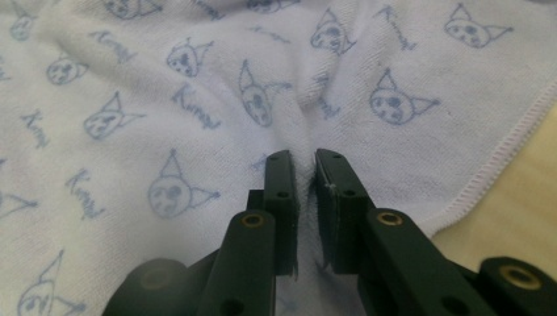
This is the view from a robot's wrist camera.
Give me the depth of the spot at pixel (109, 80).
17.6 cm
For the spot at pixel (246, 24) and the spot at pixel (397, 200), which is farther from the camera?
the spot at pixel (246, 24)
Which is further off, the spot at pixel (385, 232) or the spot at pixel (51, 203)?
the spot at pixel (51, 203)
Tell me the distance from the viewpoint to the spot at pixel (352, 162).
12.7 cm
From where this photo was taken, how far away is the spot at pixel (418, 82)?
14.4 cm
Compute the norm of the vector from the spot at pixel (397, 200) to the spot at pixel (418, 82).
6.7 cm
